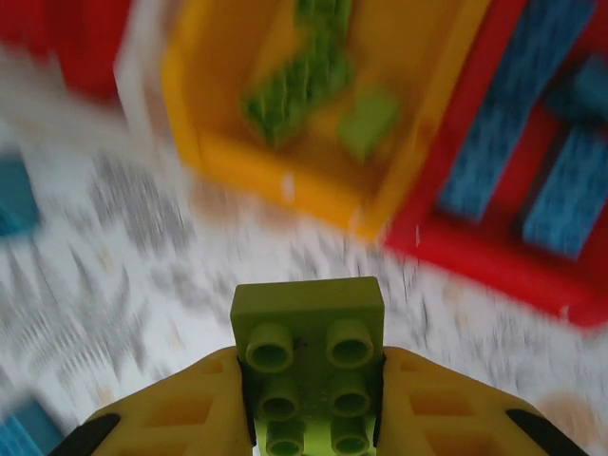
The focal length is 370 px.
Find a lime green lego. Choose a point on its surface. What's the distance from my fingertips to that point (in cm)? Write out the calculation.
Where the fingertips would meet: at (311, 369), depth ≈ 9.3 cm
Lime green lego: at (309, 336), depth ≈ 7.9 cm
Forward = object depth − fingertip depth = 7.9 − 9.3 = -1.4 cm
Right of the fingertips ≈ -0.1 cm
Down from the fingertips ≈ -1.2 cm
Distance = √(forward² + right² + down²) = √((-1.4)² + (-0.1)² + (-1.2)²) = 1.8 cm
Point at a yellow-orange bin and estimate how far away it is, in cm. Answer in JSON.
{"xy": [408, 47], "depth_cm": 22.0}
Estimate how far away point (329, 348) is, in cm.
7.4
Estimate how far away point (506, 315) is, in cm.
22.8
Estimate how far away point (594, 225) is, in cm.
20.0
